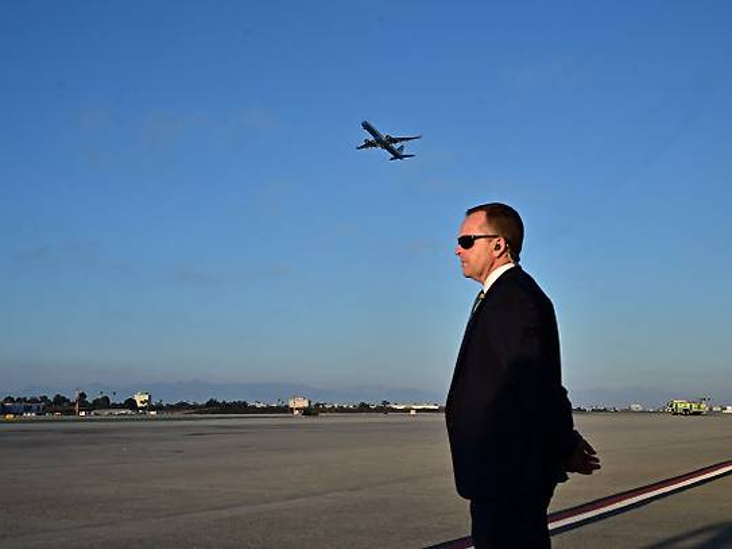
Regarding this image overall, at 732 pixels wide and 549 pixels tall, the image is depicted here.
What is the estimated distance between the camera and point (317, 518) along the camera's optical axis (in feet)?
32.4

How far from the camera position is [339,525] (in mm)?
9353

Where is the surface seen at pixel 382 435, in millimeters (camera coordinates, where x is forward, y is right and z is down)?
(34185, 622, 6169)

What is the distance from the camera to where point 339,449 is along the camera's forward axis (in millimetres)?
23127

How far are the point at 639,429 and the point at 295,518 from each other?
36.2 metres

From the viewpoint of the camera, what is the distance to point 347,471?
16189 mm

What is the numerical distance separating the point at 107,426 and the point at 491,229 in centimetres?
4532

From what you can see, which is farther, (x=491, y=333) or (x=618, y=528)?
(x=618, y=528)

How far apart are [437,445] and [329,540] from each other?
17815 mm

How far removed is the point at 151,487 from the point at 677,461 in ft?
37.4

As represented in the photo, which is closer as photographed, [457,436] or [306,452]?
[457,436]

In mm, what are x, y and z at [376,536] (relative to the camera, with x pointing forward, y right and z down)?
(8687, 106, 2555)

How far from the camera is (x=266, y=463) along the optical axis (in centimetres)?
1816

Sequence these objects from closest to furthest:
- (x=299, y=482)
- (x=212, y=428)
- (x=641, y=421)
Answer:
(x=299, y=482)
(x=212, y=428)
(x=641, y=421)

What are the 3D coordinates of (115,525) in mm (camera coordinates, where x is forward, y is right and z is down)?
(9275, -2612, 2613)

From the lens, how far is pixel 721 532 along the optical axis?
900cm

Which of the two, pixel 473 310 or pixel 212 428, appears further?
pixel 212 428

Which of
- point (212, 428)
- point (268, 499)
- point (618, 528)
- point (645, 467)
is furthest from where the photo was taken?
point (212, 428)

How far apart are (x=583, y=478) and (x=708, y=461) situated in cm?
501

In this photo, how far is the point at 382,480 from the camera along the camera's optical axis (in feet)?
47.4

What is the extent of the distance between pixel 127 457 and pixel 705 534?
1414 centimetres

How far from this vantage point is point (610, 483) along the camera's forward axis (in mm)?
14087

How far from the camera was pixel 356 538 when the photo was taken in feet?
27.9
